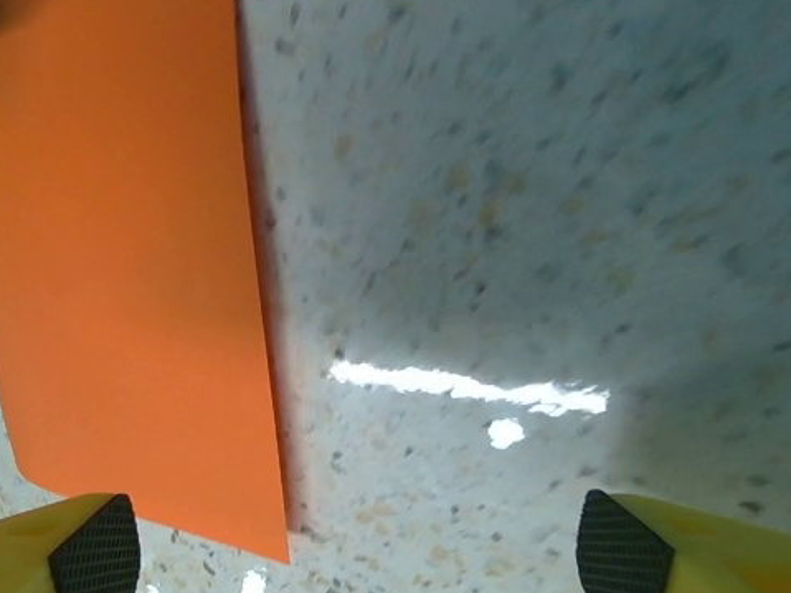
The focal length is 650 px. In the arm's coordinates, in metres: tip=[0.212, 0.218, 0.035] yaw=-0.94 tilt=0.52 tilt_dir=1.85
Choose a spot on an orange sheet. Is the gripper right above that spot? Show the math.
Orange sheet: at (94, 154)
Spot straight below the gripper: (430, 438)
Error right in the picture ≈ -0.075 m
Error up in the picture ≈ 0.048 m
Picture right, in the arm's axes = (cos(yaw), sin(yaw)) = (cos(-0.94), sin(-0.94)) = (0.590, -0.808)
Picture up, in the arm's axes = (-sin(yaw), cos(yaw)) = (0.808, 0.590)
Move = error right × picture right + error up × picture up = -0.075 × (0.590, -0.808) + 0.048 × (0.808, 0.590) = (-0.005, 0.089) m
Goal = tip + move = (0.212, 0.218) + (-0.005, 0.089) = (0.207, 0.307) m
Length of the move = √((-0.005)² + 0.089²) = 0.089 m
Lined up (within 0.02 m)? 0.089 ≥ 0.02, so no
